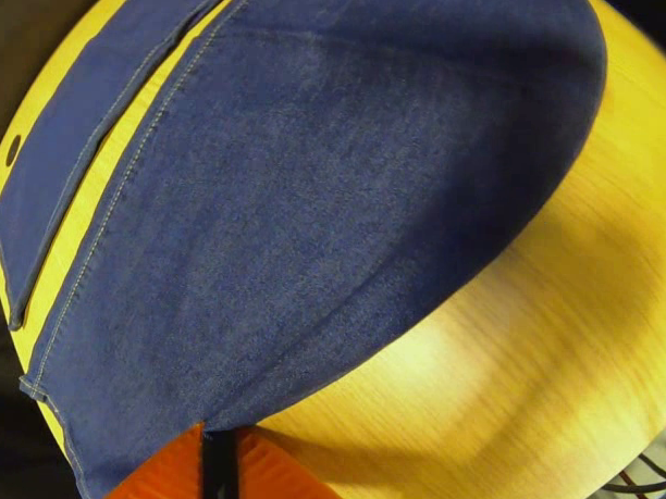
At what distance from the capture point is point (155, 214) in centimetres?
15.1

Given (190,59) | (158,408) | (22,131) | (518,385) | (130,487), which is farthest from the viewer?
(22,131)

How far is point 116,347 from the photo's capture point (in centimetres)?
14.7

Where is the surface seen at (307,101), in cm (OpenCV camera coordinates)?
(-0.6, -6.8, 13.1)

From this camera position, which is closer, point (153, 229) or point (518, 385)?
point (518, 385)

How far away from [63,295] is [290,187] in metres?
0.17

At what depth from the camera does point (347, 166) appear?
12.1 cm

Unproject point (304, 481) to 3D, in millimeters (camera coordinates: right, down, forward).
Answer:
(-3, 77, 83)

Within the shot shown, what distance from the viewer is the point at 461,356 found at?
0.10 metres

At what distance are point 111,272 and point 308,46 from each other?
16.5cm

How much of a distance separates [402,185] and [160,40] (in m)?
0.21

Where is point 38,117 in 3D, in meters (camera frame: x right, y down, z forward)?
(-0.320, -0.196, 0.273)

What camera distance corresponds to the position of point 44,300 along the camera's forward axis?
20.1 centimetres

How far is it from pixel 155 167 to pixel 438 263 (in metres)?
0.14

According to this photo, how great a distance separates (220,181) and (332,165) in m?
0.05

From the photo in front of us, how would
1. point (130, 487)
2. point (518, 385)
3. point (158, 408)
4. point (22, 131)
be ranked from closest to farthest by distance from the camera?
point (130, 487), point (518, 385), point (158, 408), point (22, 131)

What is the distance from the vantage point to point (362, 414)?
109 millimetres

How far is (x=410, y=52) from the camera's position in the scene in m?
0.12

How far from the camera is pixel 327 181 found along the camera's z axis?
12.3 centimetres

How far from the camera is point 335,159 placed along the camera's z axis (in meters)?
0.12

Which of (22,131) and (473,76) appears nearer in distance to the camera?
(473,76)

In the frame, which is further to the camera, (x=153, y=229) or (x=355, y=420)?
(x=153, y=229)

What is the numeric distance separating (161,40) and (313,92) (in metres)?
0.15
